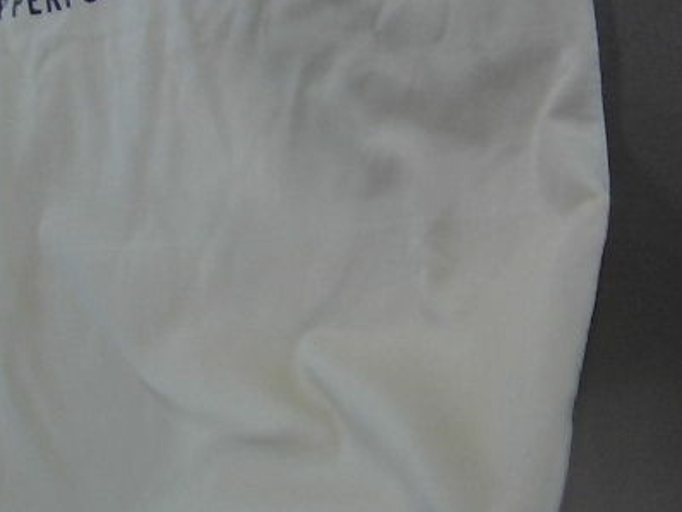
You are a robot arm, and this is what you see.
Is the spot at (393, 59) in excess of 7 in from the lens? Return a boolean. True
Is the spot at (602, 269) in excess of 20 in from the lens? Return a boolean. False
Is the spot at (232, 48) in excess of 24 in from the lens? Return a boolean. False
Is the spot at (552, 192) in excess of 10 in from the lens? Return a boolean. False
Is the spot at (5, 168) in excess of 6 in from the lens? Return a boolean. True
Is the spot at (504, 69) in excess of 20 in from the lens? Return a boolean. False
